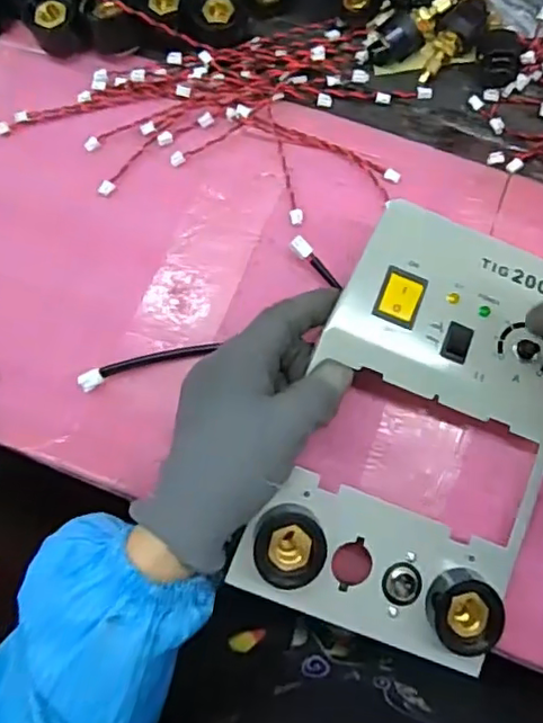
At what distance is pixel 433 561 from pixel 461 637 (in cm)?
3.9

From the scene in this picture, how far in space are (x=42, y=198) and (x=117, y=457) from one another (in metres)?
0.184

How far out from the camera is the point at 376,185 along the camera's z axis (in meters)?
0.424

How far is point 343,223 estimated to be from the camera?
424 mm

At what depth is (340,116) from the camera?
44.1 cm

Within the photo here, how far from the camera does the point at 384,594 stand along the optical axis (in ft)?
1.223

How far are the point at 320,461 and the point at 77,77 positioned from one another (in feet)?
1.051

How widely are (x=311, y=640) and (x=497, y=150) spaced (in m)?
0.371

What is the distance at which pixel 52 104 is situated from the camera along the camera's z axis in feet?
1.497

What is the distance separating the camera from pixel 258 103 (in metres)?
0.438

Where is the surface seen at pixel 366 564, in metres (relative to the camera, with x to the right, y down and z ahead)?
(0.054, 0.109, 0.373)

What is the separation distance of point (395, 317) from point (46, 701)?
252mm

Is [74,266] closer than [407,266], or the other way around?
[407,266]

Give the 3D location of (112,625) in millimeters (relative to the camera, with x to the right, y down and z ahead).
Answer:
(-74, 121, 337)

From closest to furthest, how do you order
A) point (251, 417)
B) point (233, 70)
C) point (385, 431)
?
1. point (251, 417)
2. point (385, 431)
3. point (233, 70)

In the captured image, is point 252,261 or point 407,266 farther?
point 252,261

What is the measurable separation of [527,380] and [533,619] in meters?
0.134

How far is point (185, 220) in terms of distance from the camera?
0.439 meters

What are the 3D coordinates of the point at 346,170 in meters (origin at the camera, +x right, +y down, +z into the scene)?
(0.051, -0.132, 0.426)

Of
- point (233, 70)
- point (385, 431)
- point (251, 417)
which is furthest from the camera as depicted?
point (233, 70)

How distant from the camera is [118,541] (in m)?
0.360

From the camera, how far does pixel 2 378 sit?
43.7cm
